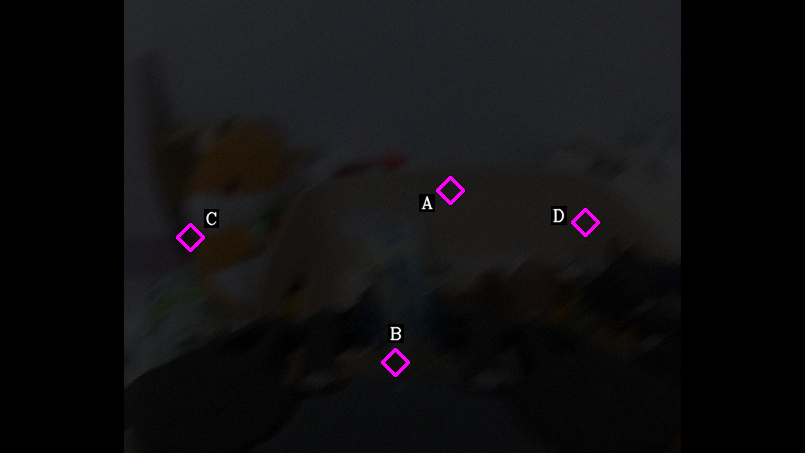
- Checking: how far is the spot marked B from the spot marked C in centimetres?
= 44.7
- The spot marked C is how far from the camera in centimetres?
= 39.2
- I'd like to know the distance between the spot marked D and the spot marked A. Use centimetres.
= 15.5
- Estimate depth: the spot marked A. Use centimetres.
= 26.2
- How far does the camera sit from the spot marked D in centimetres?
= 26.5
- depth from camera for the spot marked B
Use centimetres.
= 12.6
